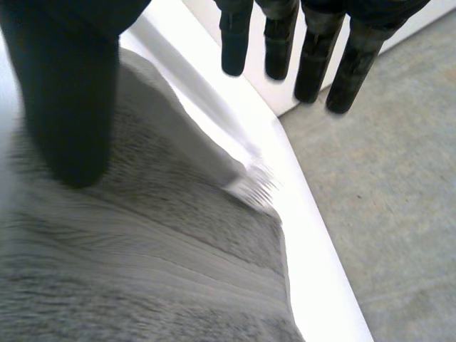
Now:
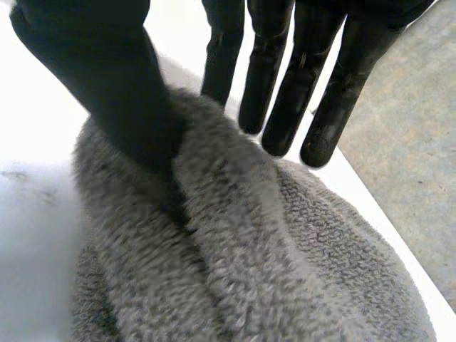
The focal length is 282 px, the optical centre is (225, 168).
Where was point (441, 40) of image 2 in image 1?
[400, 74]
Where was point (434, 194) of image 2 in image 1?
[368, 209]
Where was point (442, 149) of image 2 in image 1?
[383, 171]
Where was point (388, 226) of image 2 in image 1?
[323, 232]
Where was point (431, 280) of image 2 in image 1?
[350, 285]
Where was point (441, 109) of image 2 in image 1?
[388, 134]
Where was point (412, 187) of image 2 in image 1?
[351, 199]
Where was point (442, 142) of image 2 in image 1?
[384, 164]
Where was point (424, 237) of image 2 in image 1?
[352, 246]
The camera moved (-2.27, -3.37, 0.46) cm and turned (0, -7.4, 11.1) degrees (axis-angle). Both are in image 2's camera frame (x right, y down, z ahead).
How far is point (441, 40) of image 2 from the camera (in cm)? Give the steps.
In image 1: (400, 74)
Lens distortion: small
Without the rotation = (400, 74) rotated by (0, 7.4, -11.1) degrees = (430, 27)
Parallax in y = 27 - 40 = -13 px
Pixels from centre = 27 - 168 = -141 px
Depth = (focal length * move down - pixels from centre * move ahead) / parallax = (282 * (-3.37) - (-141) * 0.46) / (-13) = (-950.34 - (-64.86)) / (-13) = -885.48 / (-13) = 68.1 cm
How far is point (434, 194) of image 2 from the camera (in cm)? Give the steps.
In image 1: (368, 209)
Lens distortion: small
Without the rotation = (368, 209) rotated by (0, 7.4, -11.1) degrees = (423, 178)
Parallax in y = 178 - 194 = -16 px
Pixels from centre = 178 - 168 = 10 px
Depth = (focal length * move down - pixels from centre * move ahead) / parallax = (282 * (-3.37) - 10 * 0.46) / (-16) = (-950.34 - 4.6) / (-16) = -954.94 / (-16) = 59.7 cm
